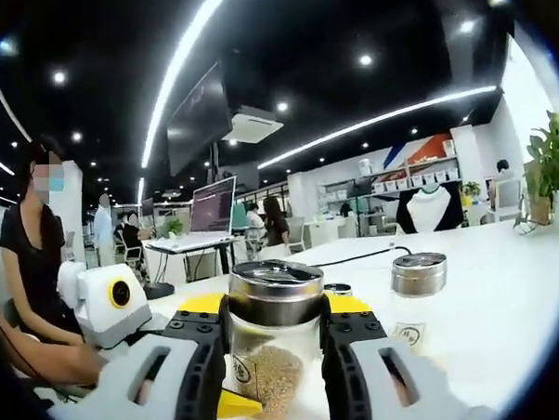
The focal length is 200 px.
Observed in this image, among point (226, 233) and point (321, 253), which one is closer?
point (226, 233)

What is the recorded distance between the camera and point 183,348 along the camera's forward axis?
48mm

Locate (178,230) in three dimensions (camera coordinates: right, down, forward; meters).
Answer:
(-1.679, 0.355, 2.961)

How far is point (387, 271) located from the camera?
43.7 centimetres

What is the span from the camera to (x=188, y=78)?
2.055 meters

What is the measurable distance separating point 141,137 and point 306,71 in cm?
337.4

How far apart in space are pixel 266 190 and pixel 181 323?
6455 mm

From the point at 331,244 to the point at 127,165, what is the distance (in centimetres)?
554.1

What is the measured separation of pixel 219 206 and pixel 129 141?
399.3cm

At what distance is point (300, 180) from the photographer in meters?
6.203

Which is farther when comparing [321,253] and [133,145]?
[133,145]

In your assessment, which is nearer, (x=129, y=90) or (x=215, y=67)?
(x=215, y=67)

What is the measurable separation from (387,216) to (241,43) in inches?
166.93

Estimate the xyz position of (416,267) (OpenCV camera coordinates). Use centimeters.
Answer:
(10.6, 4.4, 12.0)

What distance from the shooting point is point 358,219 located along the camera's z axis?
3656 mm

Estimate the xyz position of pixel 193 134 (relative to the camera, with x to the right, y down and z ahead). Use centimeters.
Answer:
(-38.1, -33.7, 76.8)

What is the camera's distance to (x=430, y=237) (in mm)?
695

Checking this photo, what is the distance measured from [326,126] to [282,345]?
4.644m

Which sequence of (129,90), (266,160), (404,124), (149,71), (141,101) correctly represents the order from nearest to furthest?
(149,71), (129,90), (141,101), (404,124), (266,160)

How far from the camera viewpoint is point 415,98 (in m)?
2.822

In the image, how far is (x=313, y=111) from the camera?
3452mm

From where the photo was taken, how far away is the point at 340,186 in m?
5.640

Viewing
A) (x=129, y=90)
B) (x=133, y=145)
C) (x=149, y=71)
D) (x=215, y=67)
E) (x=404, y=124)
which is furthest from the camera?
(x=404, y=124)
